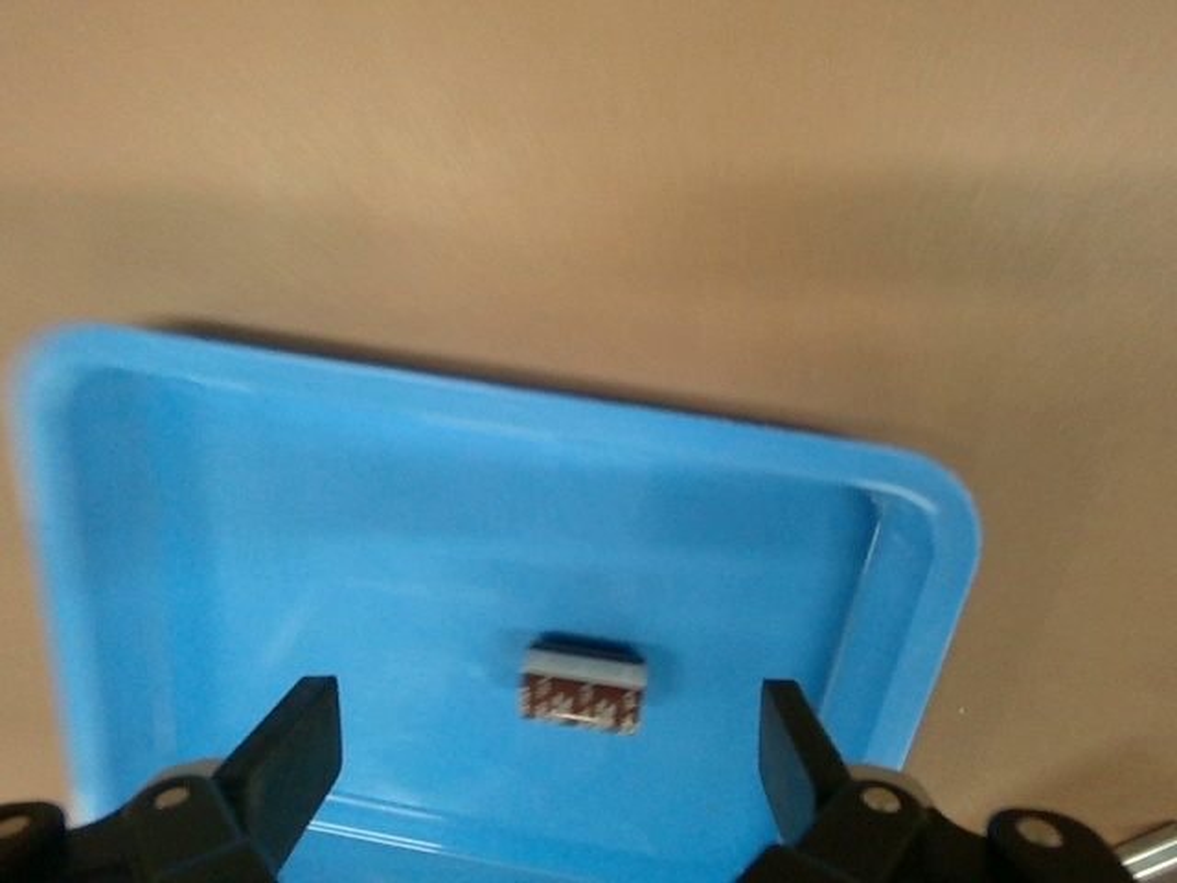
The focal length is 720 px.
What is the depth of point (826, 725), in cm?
29.0
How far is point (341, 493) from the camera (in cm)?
27.5
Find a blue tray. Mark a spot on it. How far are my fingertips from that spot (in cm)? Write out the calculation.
Where the fingertips would meet: at (549, 719), depth ≈ 16.4 cm
Blue tray: at (260, 519), depth ≈ 28.2 cm
Ahead = object depth - fingertip depth = 28.2 - 16.4 = 11.8 cm
Right of the fingertips ≈ -12.2 cm
Down from the fingertips ≈ -3.4 cm
Straight-line distance = √(ahead² + right² + down²) = √(11.8² + (-12.2)² + (-3.4)²) = 17.3 cm
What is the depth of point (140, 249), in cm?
25.1
